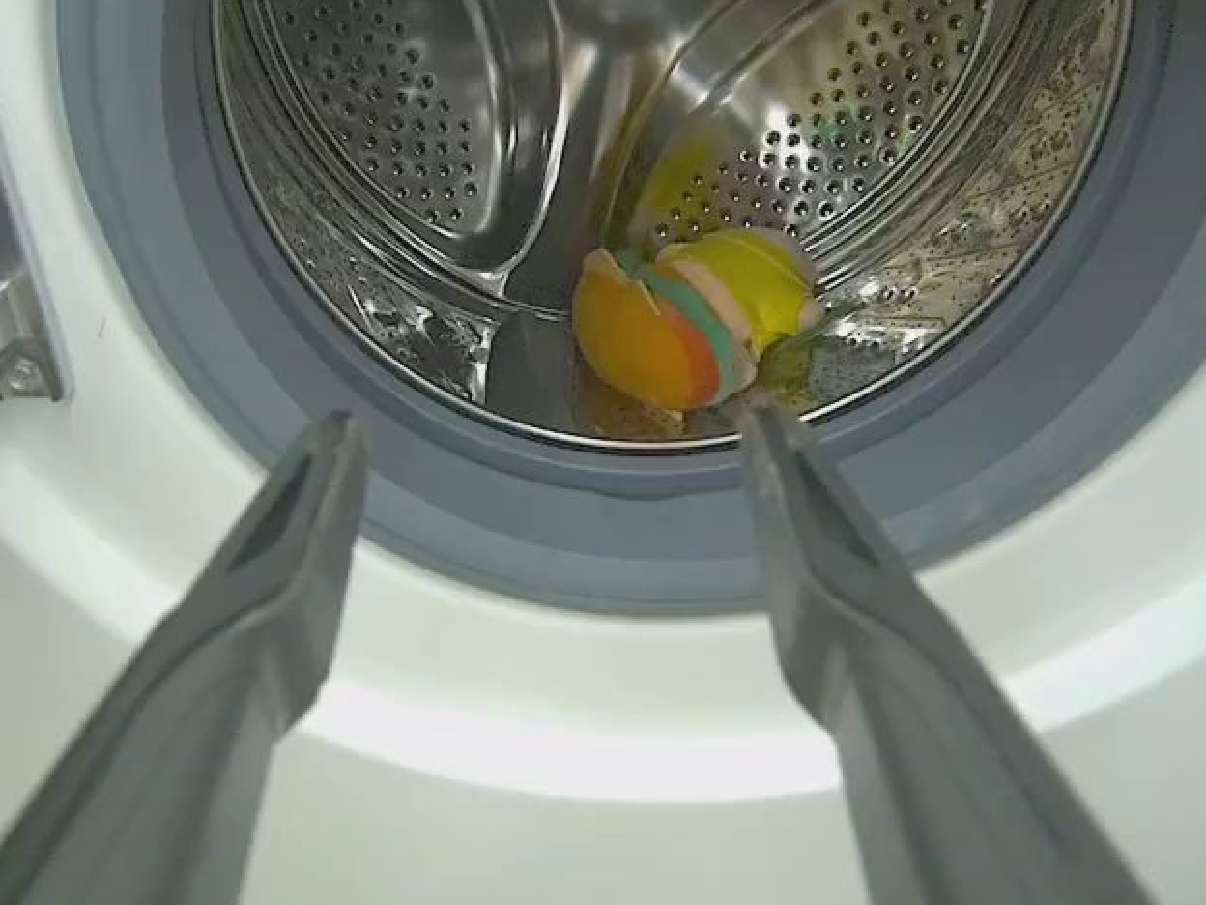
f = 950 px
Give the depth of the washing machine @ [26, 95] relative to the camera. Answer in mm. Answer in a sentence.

The estimated depth of the washing machine @ [26, 95] from the camera is 255 mm.

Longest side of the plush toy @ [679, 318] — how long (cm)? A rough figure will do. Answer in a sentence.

Measured along its longest side, the plush toy @ [679, 318] is about 16 cm.

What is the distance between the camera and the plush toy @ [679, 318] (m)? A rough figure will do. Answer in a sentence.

Along the camera's viewing axis, the plush toy @ [679, 318] is 0.59 m out.

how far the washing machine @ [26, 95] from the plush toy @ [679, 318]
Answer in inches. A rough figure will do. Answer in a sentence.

A straight line from the washing machine @ [26, 95] to the plush toy @ [679, 318] would be 16 in long.

